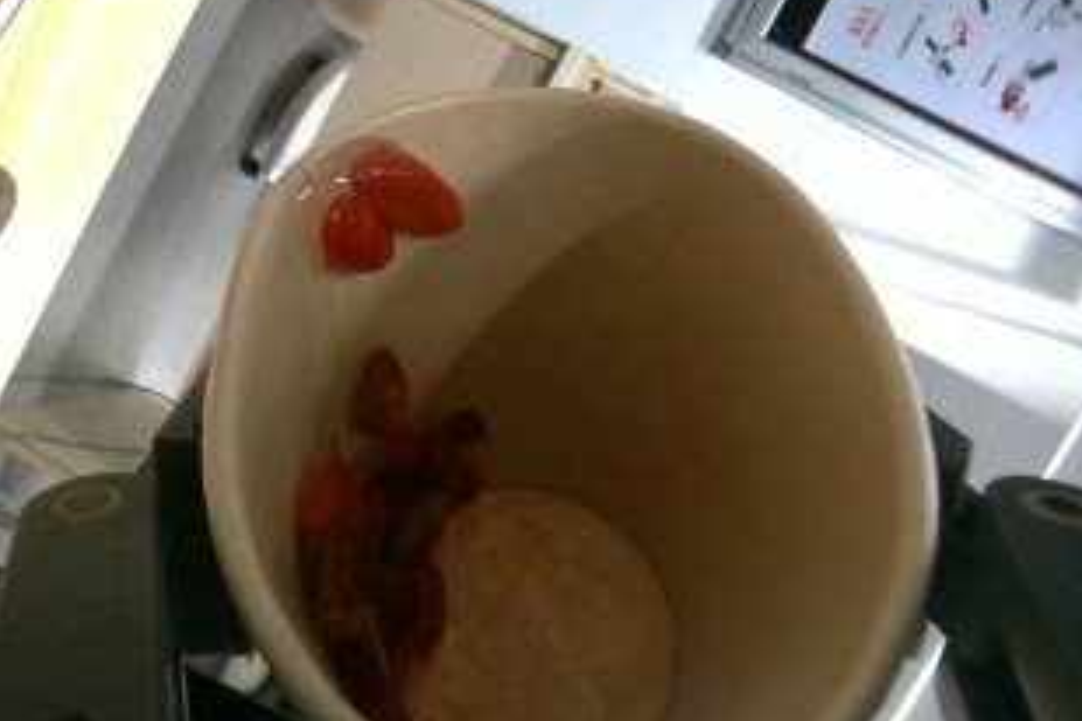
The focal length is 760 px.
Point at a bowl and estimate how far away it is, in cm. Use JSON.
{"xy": [642, 313], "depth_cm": 12.2}
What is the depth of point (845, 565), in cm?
7.7
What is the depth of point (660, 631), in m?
0.14
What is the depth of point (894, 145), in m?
1.38
